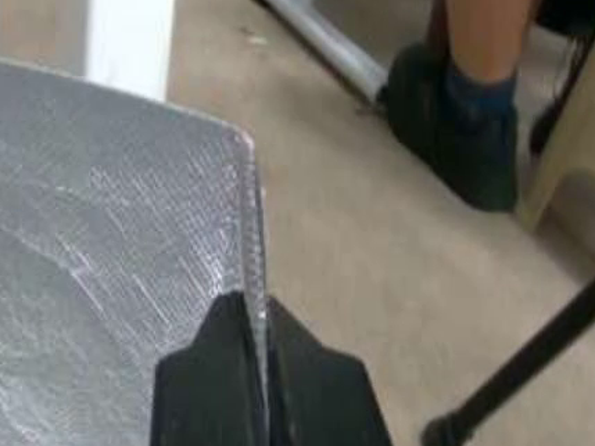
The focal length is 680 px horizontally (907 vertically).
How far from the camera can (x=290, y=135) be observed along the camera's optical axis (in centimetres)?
101.3

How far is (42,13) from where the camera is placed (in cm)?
113.0

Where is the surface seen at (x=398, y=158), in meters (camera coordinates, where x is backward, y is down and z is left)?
(-1.053, -0.068, -0.145)

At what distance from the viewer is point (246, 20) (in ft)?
4.536

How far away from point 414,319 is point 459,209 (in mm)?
275

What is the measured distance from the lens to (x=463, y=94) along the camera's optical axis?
0.973 metres

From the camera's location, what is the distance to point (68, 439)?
0.544ft

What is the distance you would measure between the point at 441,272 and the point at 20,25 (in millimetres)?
727

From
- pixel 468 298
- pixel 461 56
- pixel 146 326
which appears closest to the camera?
pixel 146 326

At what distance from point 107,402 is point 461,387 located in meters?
0.544

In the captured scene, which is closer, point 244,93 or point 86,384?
point 86,384

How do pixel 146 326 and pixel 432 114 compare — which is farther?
pixel 432 114

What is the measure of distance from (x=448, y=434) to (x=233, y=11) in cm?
100.1

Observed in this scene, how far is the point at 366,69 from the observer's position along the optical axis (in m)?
1.209

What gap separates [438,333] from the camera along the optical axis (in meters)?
0.722

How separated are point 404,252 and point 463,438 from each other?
0.299 meters

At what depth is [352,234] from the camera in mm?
837

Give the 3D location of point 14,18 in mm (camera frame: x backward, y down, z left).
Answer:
(-1086, -255, 468)

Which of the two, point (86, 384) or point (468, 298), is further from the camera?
point (468, 298)

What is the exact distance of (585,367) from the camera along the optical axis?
747 millimetres

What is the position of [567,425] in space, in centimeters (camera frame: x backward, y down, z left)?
(-66.9, 14.6, -25.1)

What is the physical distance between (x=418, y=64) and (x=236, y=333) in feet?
3.300

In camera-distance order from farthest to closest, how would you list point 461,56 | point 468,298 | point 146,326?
1. point 461,56
2. point 468,298
3. point 146,326
